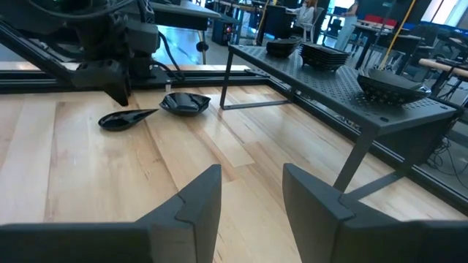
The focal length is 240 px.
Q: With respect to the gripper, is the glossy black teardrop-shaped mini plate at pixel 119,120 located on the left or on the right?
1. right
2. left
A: 2.
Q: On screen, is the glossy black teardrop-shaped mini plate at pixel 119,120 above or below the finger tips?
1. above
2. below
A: 1.
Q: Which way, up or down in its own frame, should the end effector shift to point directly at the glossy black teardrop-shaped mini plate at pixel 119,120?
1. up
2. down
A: 2.
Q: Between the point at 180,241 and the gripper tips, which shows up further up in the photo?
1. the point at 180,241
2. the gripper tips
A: 2.
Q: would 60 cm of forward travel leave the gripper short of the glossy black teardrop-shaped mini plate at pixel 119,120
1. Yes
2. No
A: 2.
